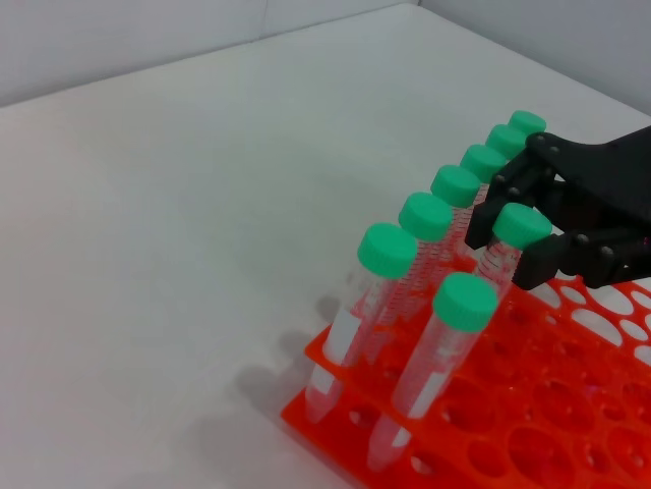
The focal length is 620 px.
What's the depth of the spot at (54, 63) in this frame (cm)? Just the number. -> 45.0
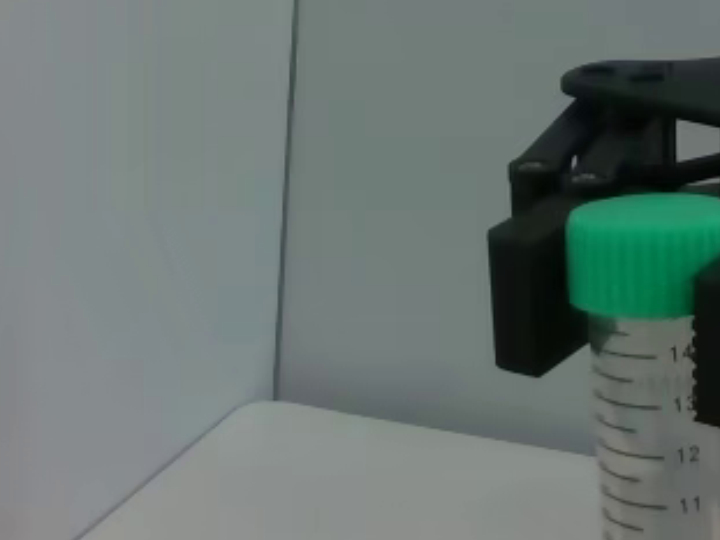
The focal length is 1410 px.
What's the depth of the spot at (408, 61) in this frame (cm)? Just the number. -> 79.4
